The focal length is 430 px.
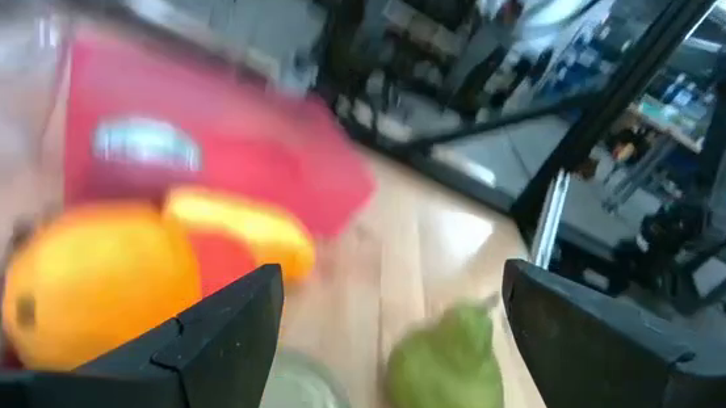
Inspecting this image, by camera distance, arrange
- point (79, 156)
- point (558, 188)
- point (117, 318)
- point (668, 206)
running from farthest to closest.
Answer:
point (668, 206) → point (558, 188) → point (79, 156) → point (117, 318)

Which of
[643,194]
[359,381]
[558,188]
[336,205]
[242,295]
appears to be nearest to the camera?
[242,295]

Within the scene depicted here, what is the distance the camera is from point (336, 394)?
0.235m

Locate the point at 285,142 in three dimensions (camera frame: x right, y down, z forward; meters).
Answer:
(-0.095, -0.076, 0.520)

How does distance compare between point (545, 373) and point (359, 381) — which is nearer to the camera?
point (545, 373)

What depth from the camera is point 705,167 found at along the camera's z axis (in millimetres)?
669

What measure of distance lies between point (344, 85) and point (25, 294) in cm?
52.6

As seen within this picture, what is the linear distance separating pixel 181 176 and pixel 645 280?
0.747m

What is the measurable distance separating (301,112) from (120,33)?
0.939 ft

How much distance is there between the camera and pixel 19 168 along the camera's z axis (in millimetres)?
302

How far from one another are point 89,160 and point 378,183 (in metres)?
0.360

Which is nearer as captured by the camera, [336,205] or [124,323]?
[124,323]

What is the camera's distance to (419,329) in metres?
0.295

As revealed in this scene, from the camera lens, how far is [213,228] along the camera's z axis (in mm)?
283

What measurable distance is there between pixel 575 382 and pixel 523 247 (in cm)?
57.3

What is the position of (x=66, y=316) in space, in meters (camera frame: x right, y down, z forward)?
(-0.104, 0.040, 0.145)

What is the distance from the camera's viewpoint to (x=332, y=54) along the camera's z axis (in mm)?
602

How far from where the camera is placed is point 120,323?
0.157m

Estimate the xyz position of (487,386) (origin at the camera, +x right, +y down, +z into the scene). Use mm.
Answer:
(78, 114, 267)

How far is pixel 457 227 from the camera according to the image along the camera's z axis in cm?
56.9

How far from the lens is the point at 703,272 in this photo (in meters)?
3.067

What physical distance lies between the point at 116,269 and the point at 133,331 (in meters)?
0.025

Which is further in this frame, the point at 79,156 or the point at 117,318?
the point at 79,156
